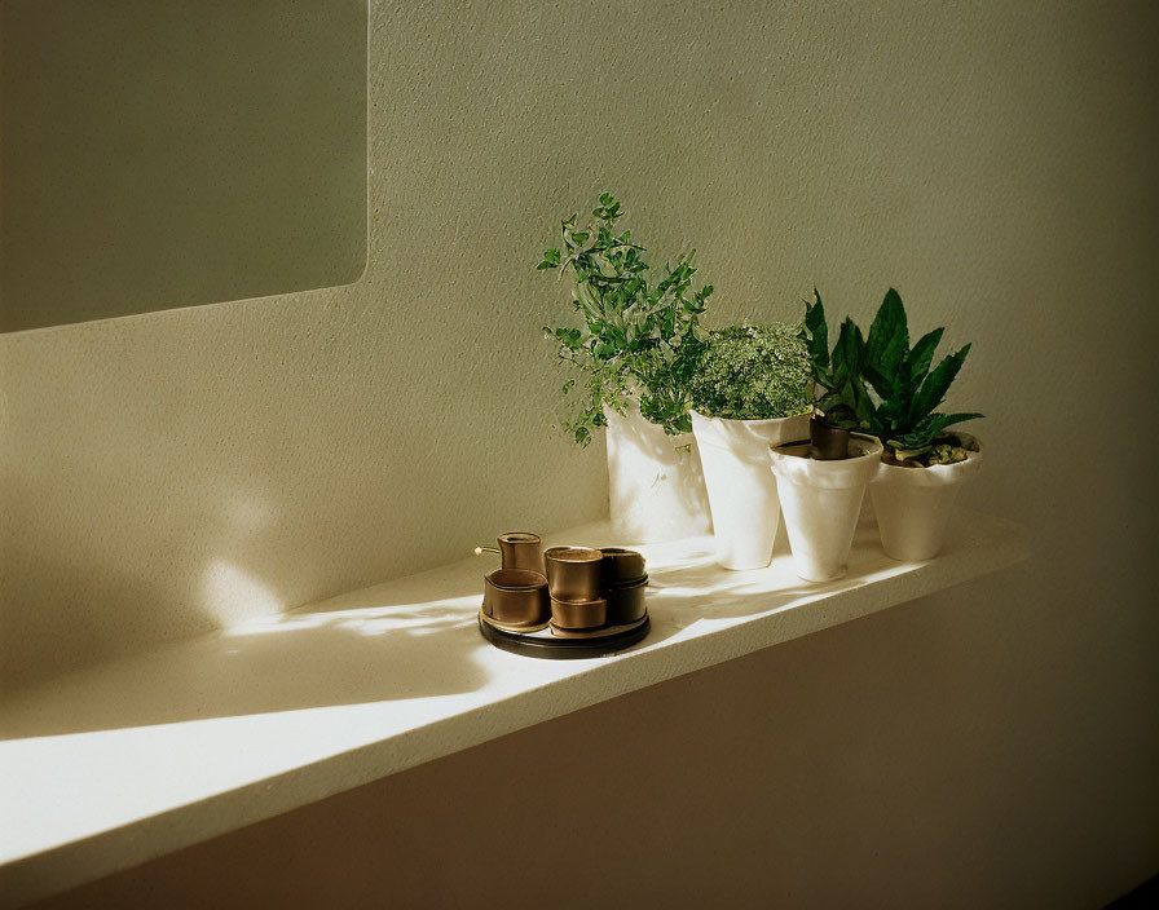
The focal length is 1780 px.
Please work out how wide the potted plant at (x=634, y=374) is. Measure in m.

That'd be about 0.14 m.

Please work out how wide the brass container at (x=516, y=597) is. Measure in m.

That'd be about 0.07 m.

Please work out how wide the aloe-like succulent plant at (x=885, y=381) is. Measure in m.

That'd be about 0.15 m.

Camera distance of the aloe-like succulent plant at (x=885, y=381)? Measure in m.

The aloe-like succulent plant at (x=885, y=381) sits about 1.82 m away.

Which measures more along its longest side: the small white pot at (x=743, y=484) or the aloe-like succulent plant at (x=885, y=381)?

I think the aloe-like succulent plant.

